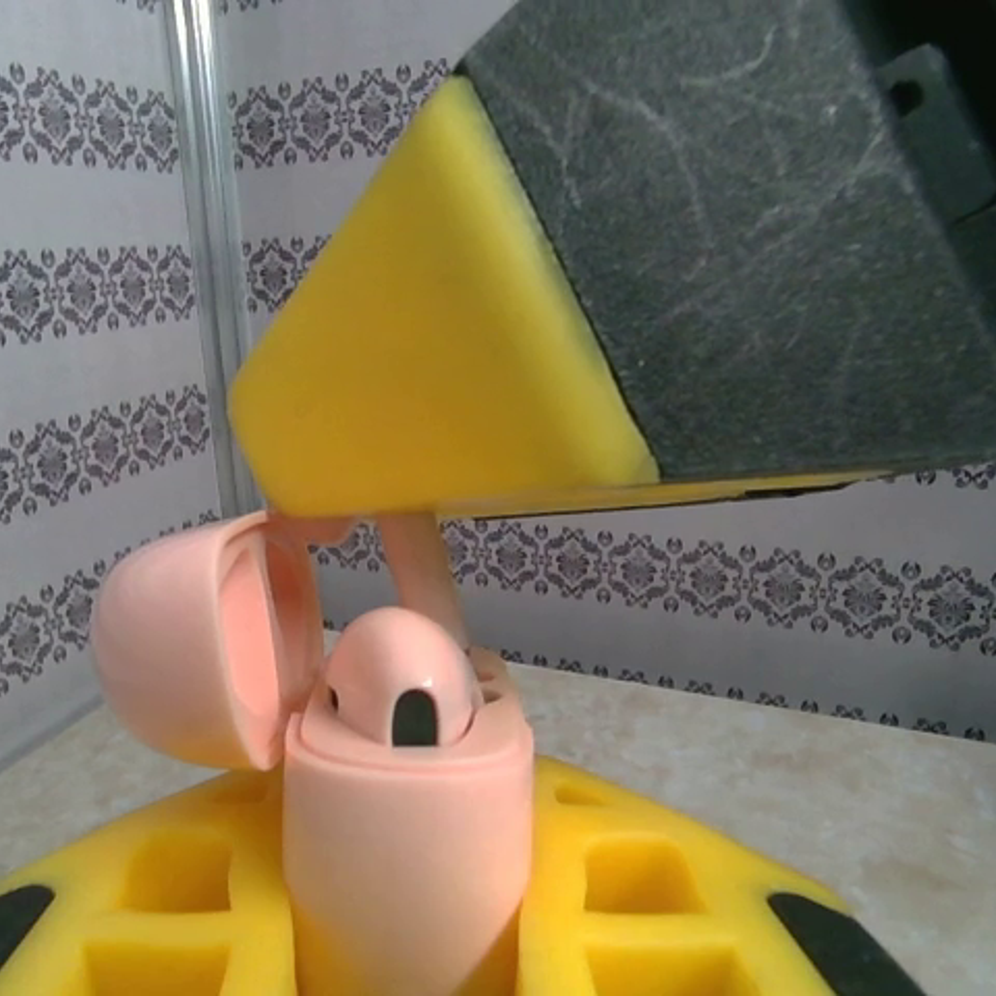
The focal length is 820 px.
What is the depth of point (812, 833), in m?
0.501
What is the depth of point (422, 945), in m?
0.060
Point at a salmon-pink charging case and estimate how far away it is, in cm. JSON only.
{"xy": [210, 617], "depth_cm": 6.5}
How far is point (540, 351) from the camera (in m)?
0.063
